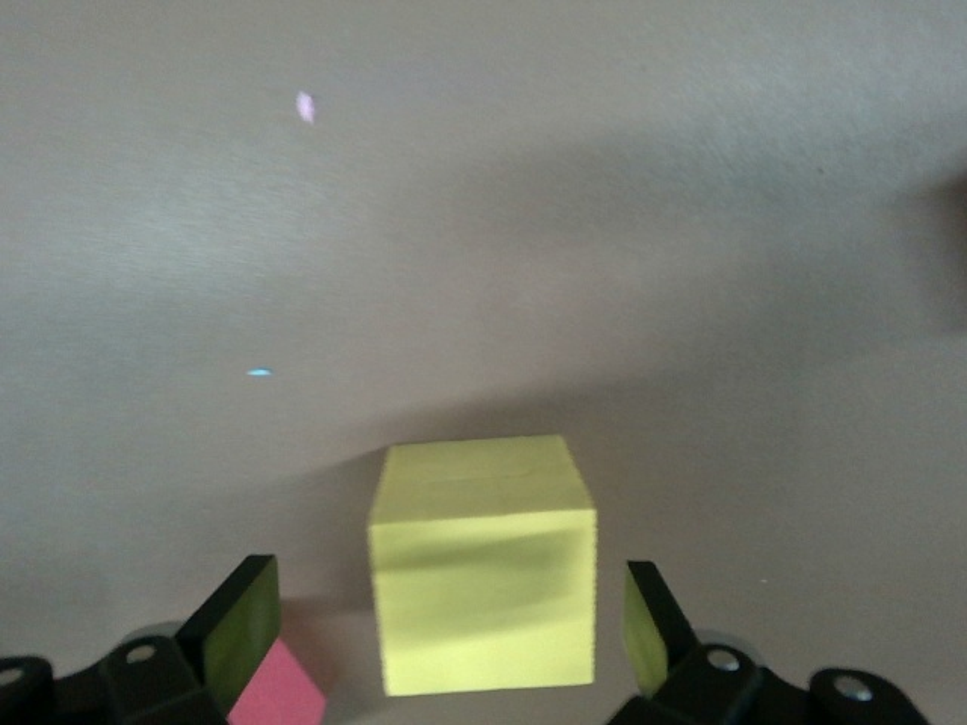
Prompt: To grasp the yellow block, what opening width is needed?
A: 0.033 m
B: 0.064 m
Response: B

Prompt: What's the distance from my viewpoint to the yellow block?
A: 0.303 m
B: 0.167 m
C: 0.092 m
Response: B

